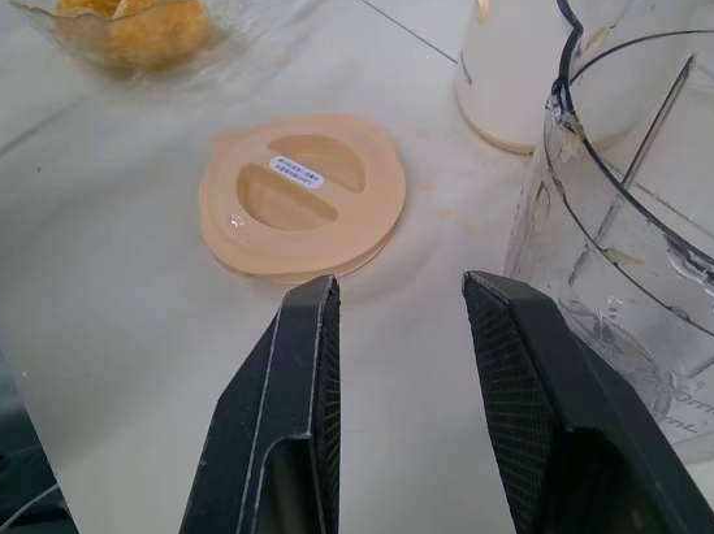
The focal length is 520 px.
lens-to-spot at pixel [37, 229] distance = 13.2 inches
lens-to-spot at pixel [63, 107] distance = 15.7 inches
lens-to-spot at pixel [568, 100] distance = 4.8 inches
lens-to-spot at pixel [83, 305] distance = 11.8 inches
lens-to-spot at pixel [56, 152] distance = 14.7 inches
